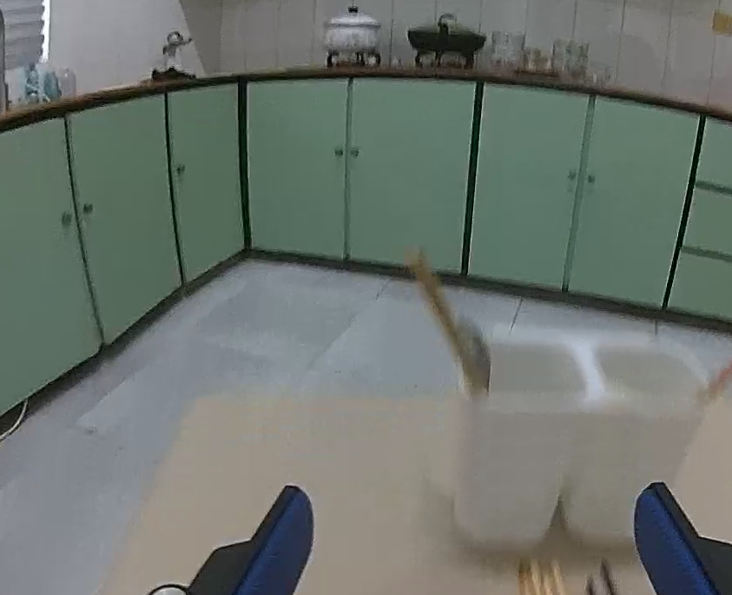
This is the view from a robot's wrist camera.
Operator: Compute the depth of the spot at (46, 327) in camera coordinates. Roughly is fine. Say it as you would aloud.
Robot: Four feet.
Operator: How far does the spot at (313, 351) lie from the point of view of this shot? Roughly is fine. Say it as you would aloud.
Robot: Five feet.
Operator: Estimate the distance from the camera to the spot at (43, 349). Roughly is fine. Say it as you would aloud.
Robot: Four feet.
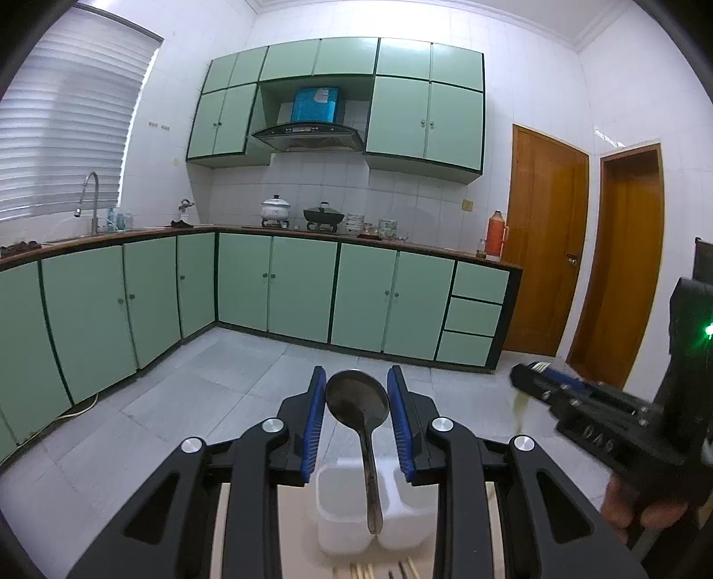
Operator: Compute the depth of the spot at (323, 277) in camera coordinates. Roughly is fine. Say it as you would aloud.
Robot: Six feet.
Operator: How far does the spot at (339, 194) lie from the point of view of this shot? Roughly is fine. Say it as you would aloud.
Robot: Seven feet.
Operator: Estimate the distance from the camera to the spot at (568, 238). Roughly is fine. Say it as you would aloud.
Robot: Six feet.
